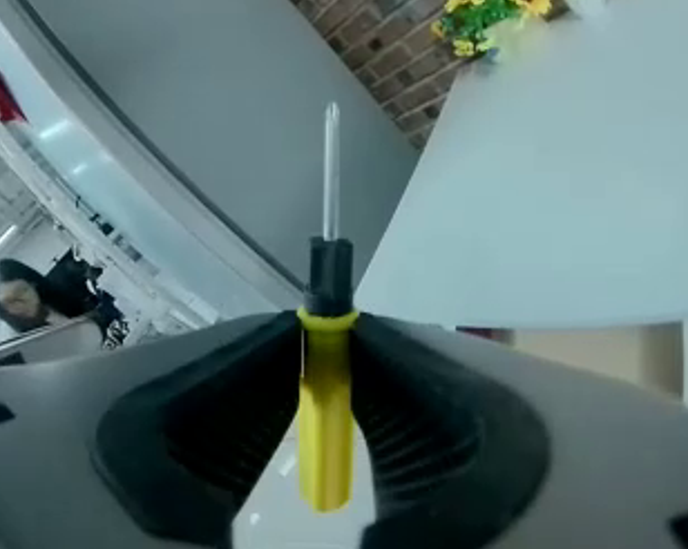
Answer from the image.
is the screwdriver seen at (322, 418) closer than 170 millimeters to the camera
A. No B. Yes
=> B
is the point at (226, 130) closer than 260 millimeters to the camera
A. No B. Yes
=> A
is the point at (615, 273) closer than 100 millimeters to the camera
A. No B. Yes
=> A
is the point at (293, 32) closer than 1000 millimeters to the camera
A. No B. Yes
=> B
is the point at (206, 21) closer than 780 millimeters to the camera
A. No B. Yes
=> B
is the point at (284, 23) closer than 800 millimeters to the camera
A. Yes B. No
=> A
